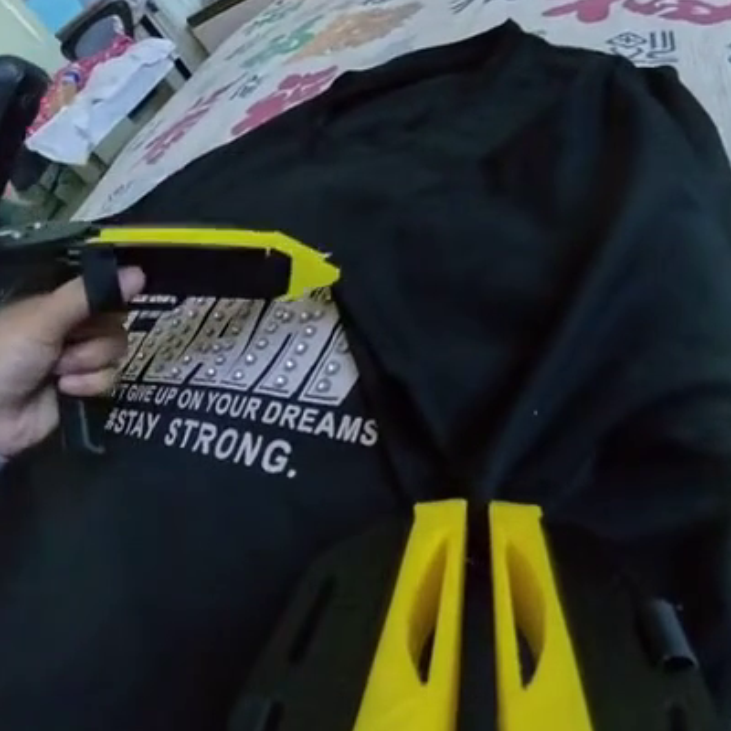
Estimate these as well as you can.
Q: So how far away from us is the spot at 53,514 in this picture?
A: about 0.317 m
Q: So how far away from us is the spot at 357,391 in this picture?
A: about 0.232 m
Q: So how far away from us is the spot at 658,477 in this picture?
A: about 0.140 m
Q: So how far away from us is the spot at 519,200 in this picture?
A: about 0.244 m
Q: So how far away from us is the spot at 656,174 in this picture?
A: about 0.200 m
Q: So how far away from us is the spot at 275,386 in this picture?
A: about 0.264 m
